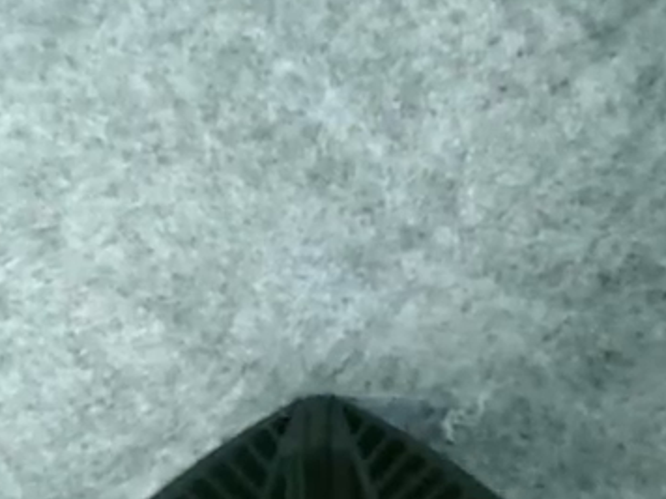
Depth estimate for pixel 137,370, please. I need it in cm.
Close to 13.7 cm.
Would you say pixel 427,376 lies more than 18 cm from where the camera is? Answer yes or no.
no
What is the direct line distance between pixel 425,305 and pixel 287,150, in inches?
Somewhere around 1.3 in.
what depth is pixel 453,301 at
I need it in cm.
13.5 cm or so.
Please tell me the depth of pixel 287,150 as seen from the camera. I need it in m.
Depth: 0.131 m.
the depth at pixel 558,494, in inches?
About 5.5 in.
